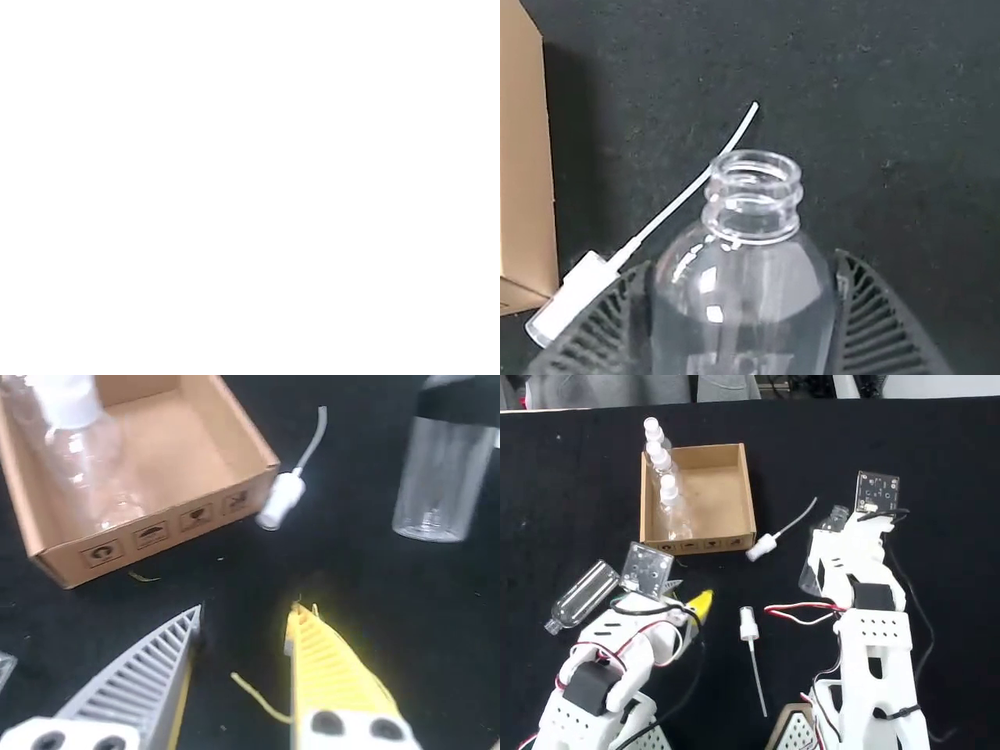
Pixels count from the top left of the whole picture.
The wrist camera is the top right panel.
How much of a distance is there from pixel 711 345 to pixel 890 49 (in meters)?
0.202

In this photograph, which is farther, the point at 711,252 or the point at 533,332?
the point at 533,332

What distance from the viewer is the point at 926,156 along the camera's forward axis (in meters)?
0.236

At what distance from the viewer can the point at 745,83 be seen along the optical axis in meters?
0.262

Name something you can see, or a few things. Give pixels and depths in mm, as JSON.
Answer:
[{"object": "open-necked bottle", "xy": [742, 338], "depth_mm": 106}]

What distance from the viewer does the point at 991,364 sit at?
0.652 feet

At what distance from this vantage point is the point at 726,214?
4.31 inches

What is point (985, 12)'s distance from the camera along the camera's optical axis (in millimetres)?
263

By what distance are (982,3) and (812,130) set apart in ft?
0.368

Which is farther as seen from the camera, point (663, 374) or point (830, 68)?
point (830, 68)

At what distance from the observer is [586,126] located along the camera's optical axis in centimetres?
26.3

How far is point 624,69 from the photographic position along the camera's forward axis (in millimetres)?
274

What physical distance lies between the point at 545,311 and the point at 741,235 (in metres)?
0.140

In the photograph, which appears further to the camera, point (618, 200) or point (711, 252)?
point (618, 200)

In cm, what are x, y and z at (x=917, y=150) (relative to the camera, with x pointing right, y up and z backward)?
(7.8, 1.7, -23.8)

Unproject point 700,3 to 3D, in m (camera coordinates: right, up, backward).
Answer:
(-0.027, 0.102, -0.286)

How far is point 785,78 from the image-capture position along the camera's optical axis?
0.261 meters

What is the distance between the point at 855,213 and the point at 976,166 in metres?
0.059
